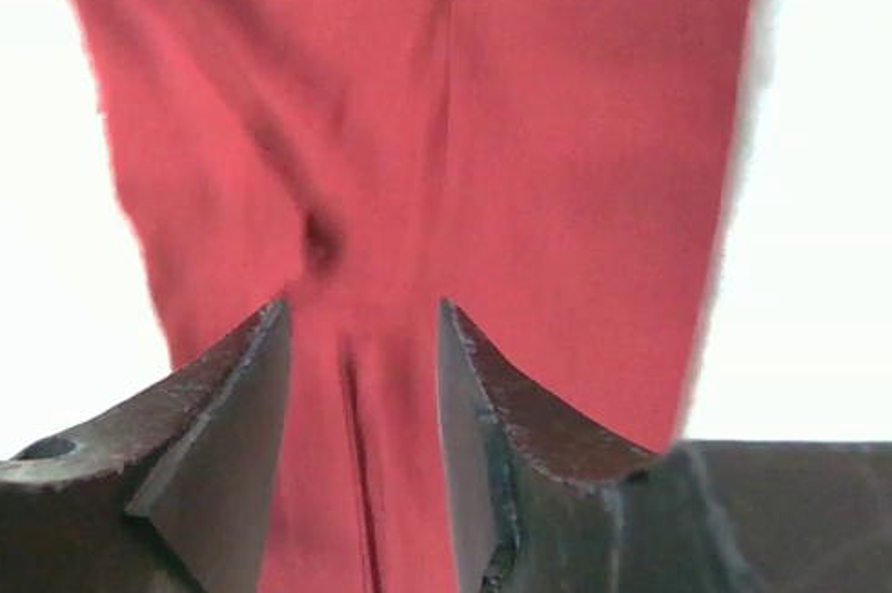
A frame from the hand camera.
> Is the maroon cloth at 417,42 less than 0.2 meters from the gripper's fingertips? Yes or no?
yes
